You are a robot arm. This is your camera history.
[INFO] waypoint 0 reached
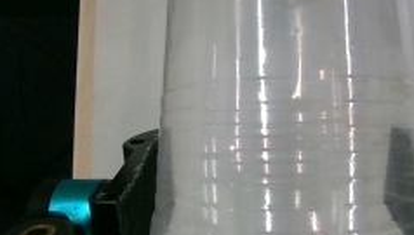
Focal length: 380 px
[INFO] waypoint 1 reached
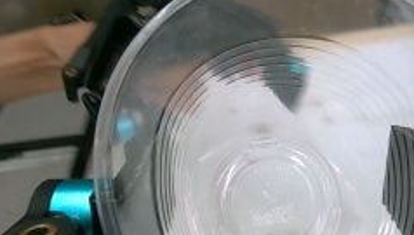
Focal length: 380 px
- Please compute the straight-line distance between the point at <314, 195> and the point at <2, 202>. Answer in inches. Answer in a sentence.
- My estimate is 57.9 inches.
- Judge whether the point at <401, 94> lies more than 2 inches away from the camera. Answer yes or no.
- Yes
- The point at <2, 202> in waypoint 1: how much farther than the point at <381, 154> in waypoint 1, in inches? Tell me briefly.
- by 49.1 inches
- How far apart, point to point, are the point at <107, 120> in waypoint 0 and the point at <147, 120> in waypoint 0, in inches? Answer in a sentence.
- I get 0.9 inches.
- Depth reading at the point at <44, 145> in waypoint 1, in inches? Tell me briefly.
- 63.5 inches, roughly.
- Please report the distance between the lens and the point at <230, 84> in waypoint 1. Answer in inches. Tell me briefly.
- Approximately 5.0 inches.
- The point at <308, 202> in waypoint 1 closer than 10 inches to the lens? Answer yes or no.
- Yes
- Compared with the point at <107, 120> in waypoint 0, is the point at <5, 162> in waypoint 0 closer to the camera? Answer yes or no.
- No
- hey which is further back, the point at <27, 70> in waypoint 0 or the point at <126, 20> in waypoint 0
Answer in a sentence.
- The point at <27, 70> in waypoint 0 lies farther out.
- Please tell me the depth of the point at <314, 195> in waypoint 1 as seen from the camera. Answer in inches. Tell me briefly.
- Estimated at 4.6 inches.
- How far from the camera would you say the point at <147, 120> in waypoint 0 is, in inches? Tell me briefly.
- Depth: 8.4 inches.
